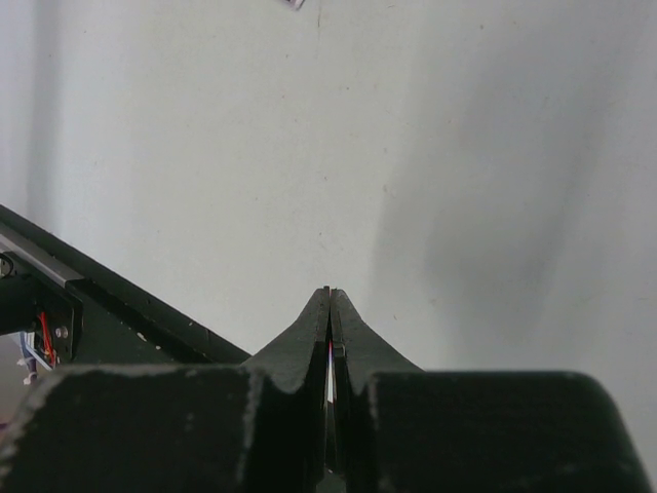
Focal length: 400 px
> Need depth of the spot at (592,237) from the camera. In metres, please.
around 0.165 metres
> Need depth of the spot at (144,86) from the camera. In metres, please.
around 0.334 metres
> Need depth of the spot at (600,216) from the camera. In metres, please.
around 0.163 metres
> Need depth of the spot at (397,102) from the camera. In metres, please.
around 0.210 metres
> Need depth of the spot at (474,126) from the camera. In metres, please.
around 0.189 metres
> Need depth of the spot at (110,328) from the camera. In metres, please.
around 0.386 metres
